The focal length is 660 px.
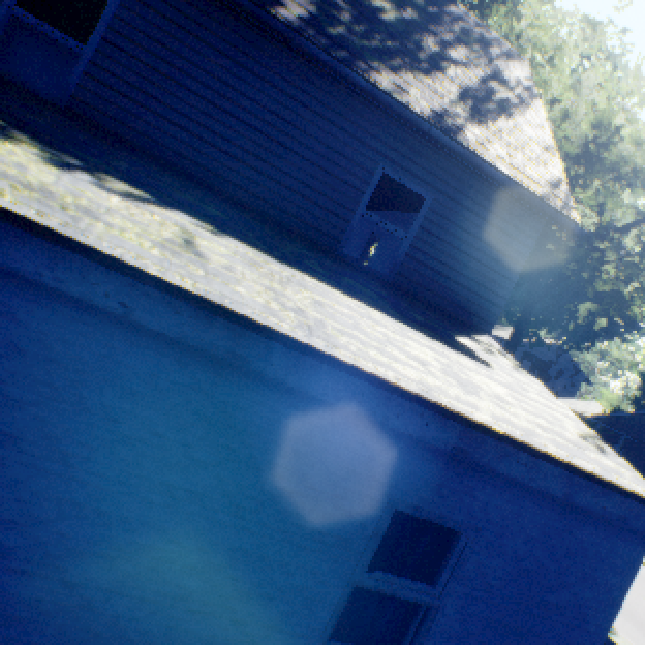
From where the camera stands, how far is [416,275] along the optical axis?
35.2 feet

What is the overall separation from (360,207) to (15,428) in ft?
21.5

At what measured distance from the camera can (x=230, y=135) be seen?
9.71 meters

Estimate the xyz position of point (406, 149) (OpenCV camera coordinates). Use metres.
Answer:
(1.37, -2.71, 10.35)

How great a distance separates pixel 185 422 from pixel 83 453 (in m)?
0.68

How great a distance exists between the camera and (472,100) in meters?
11.8

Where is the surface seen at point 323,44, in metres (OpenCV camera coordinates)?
(0.09, -3.96, 9.63)

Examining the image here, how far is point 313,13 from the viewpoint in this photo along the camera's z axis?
10.1 m

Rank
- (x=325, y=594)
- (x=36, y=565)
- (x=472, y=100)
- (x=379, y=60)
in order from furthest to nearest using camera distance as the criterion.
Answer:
(x=472, y=100), (x=379, y=60), (x=325, y=594), (x=36, y=565)

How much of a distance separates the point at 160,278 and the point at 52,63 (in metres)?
15.7

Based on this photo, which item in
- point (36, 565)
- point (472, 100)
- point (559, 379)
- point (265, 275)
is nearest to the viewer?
point (36, 565)

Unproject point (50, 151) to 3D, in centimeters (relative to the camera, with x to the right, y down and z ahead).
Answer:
(-235, -153, 653)

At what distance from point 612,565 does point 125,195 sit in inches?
237

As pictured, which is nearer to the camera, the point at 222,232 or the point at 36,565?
the point at 36,565

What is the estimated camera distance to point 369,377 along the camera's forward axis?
529 cm

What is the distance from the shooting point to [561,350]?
218 feet

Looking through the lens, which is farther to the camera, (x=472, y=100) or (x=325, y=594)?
(x=472, y=100)

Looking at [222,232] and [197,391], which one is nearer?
[197,391]

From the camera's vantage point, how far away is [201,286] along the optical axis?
16.6ft

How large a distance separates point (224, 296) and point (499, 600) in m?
3.86

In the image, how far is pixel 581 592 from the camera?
637cm

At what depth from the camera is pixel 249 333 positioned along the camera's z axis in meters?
5.07

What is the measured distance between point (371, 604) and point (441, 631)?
698 mm
